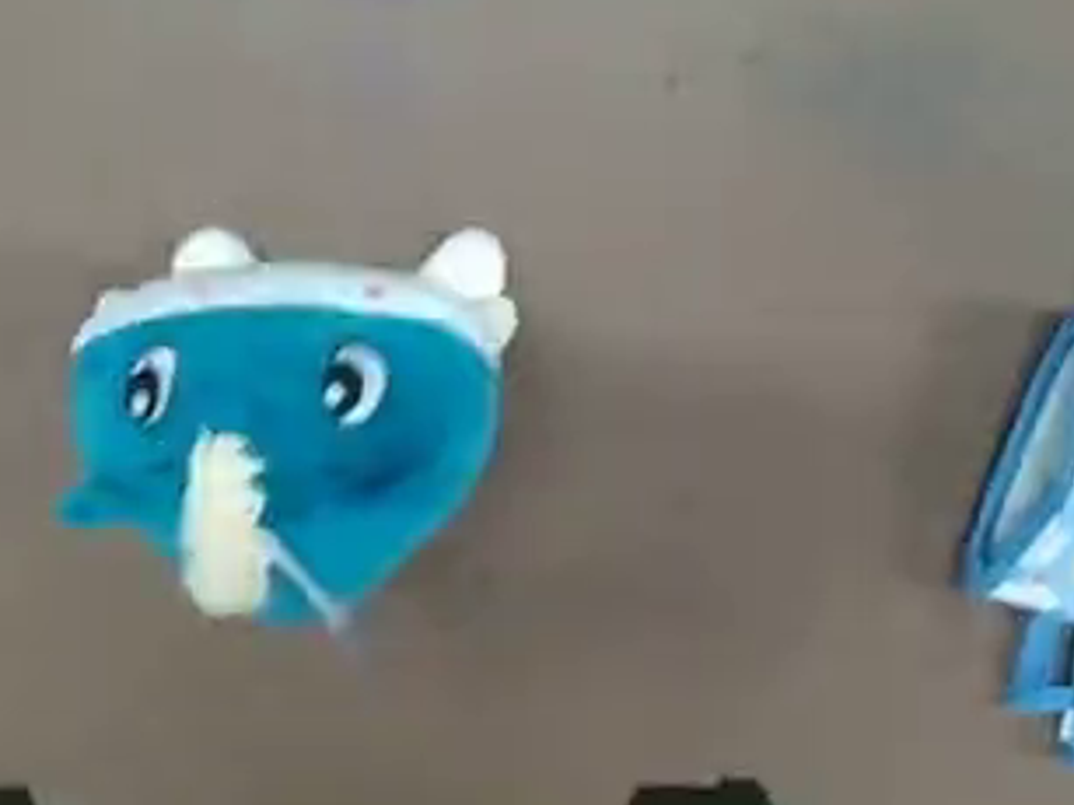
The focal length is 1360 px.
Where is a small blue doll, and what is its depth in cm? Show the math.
Pixel: (285, 418)
Endpoints: (73, 410), (495, 433)
Apparent size = √((495 − 73)² + (433 − 410)²) = 423 px
Actual size ≈ 13.3 cm
Depth = focal length × actual size / apparent size = 1360 × 13.3 / 423 = 42.8 cm
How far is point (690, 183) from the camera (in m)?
0.56
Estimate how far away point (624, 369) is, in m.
0.57
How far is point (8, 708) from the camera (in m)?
0.61
